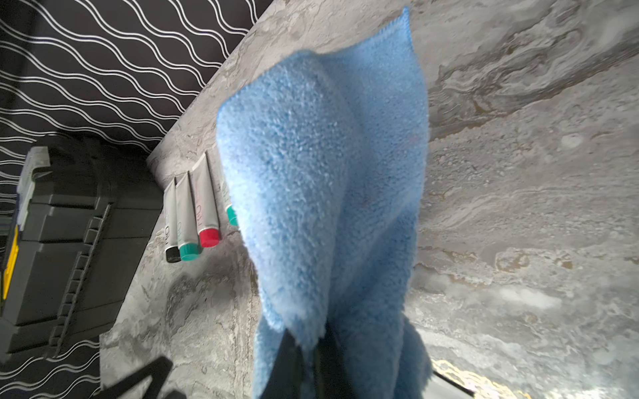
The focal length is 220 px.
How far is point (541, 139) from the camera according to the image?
17.5 cm

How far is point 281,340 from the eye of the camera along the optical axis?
0.076 meters

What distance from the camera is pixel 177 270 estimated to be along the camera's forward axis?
440 mm

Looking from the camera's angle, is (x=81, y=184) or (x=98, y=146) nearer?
(x=81, y=184)

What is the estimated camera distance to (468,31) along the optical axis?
0.690 feet

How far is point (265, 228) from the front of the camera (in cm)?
8.4

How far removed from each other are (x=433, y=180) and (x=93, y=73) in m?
0.570

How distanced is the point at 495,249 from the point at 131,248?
0.628 metres

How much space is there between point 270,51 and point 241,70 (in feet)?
0.221

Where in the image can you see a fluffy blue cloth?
(321, 173)

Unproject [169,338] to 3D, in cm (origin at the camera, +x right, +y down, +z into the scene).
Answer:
(-27.6, 25.8, 43.4)

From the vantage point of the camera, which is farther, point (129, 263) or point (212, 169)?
point (129, 263)

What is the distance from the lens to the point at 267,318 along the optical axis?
82 mm

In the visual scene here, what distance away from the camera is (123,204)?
0.422 metres

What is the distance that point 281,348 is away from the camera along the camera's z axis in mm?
72

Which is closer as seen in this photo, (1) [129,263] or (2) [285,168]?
(2) [285,168]

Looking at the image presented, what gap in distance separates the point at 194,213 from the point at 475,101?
442 mm

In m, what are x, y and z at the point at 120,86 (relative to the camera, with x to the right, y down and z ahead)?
(-0.366, -0.197, 0.427)
